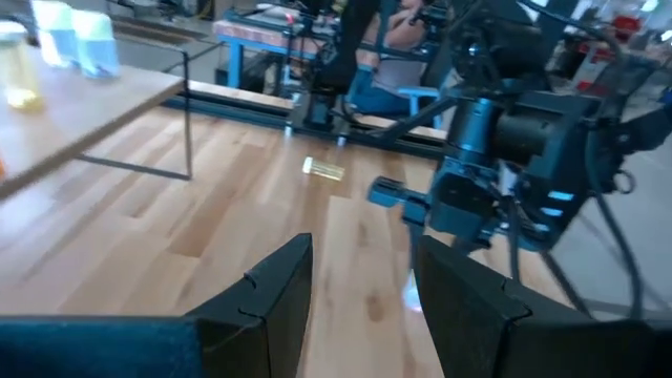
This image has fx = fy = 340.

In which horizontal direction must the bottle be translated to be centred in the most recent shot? right
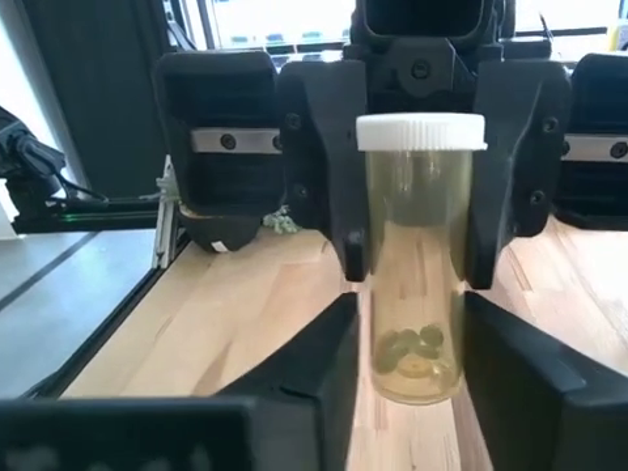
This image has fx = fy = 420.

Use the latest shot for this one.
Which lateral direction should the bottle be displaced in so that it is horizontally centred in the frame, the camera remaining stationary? left
